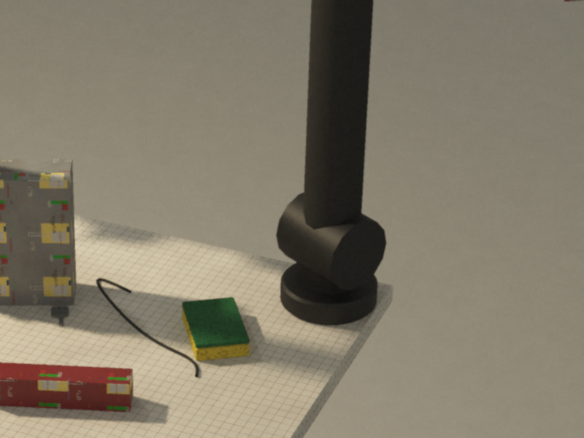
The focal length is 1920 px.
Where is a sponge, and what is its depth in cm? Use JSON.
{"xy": [215, 328], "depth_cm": 262.7}
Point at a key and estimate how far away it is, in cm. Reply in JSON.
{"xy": [60, 314], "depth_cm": 269.1}
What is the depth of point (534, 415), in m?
4.08
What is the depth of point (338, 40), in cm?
250.6
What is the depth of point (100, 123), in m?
5.21
